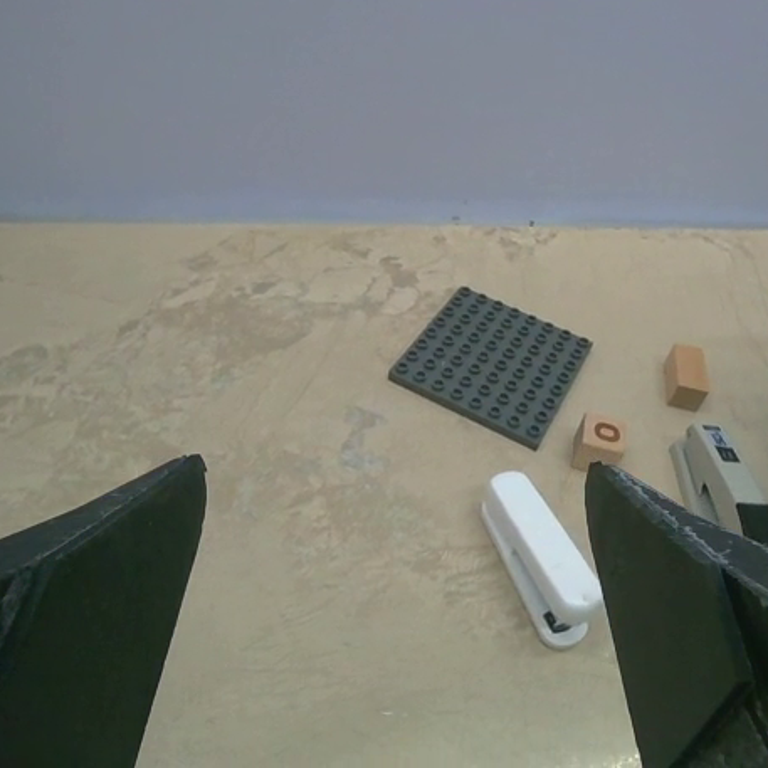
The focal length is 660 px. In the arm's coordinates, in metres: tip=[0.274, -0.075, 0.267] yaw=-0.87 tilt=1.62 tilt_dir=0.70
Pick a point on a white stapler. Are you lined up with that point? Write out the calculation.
White stapler: at (557, 582)
Going straight down, the gripper lands: below the picture
Error right in the picture ≈ 0.100 m
Error up in the picture ≈ 0.083 m
Picture right, in the arm's axes = (cos(yaw), sin(yaw)) = (cos(-0.87), sin(-0.87)) = (0.645, -0.764)
Picture up, in the arm's axes = (-sin(yaw), cos(yaw)) = (0.764, 0.645)
Move = error right × picture right + error up × picture up = 0.100 × (0.645, -0.764) + 0.083 × (0.764, 0.645) = (0.128, -0.023) m
Goal = tip + move = (0.274, -0.075) + (0.128, -0.023) = (0.402, -0.098) m
Length of the move = √(0.128² + (-0.023)²) = 0.130 m
Lined up (within 0.02 m)? 0.130 ≥ 0.02, so no
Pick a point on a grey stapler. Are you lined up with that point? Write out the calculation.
Grey stapler: at (720, 491)
Going straight down, the gripper lands: below the picture
Error right in the picture ≈ 0.225 m
Error up in the picture ≈ 0.158 m
Picture right, in the arm's axes = (cos(yaw), sin(yaw)) = (cos(-0.87), sin(-0.87)) = (0.645, -0.764)
Picture up, in the arm's axes = (-sin(yaw), cos(yaw)) = (0.764, 0.645)
Move = error right × picture right + error up × picture up = 0.225 × (0.645, -0.764) + 0.158 × (0.764, 0.645) = (0.266, -0.070) m
Goal = tip + move = (0.274, -0.075) + (0.266, -0.070) = (0.540, -0.145) m
Length of the move = √(0.266² + (-0.070)²) = 0.275 m
Lined up (within 0.02 m)? 0.275 ≥ 0.02, so no
